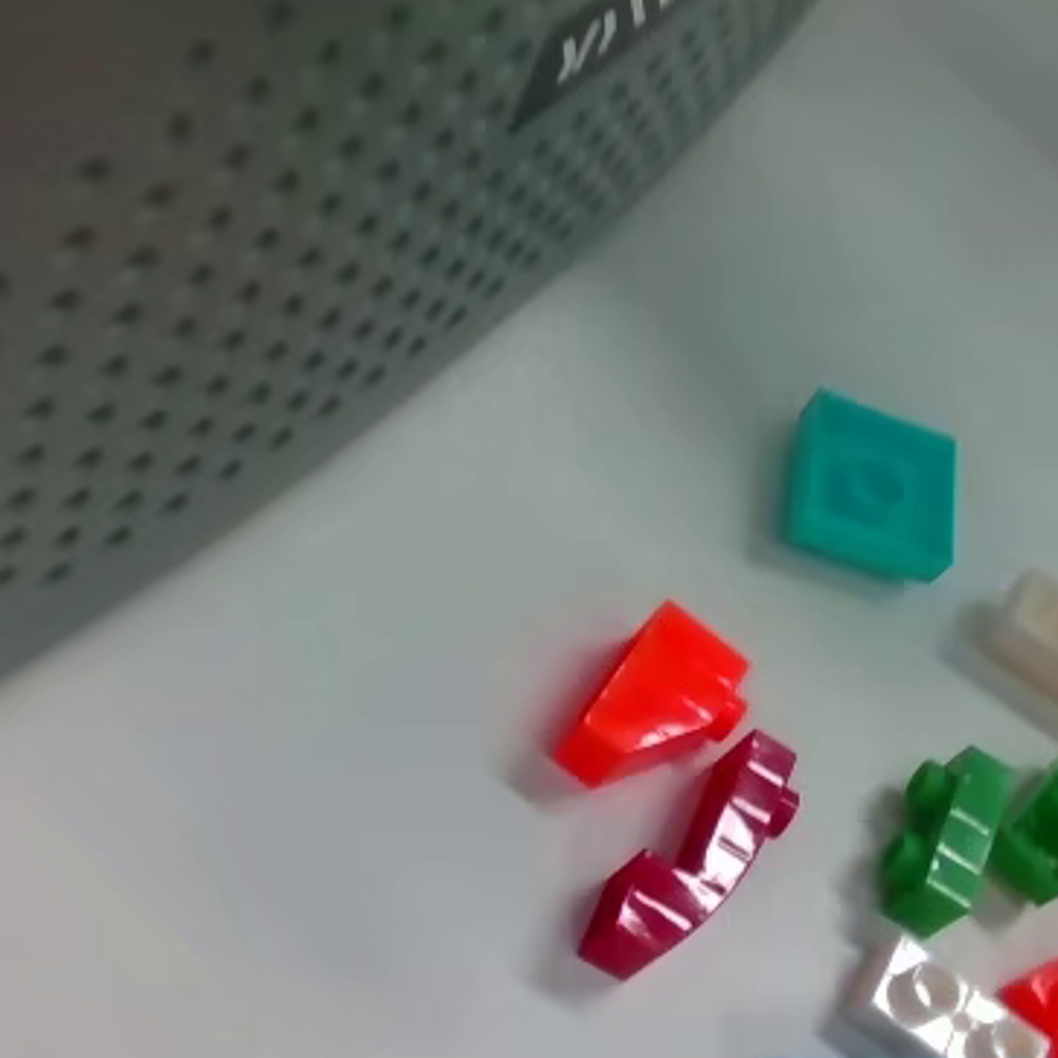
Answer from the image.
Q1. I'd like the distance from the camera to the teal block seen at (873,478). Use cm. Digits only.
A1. 34.8

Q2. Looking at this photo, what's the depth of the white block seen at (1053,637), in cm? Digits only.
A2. 34.1

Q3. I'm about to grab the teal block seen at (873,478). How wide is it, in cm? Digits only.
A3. 3.4

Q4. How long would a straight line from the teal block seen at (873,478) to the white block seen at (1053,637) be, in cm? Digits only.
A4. 4.6

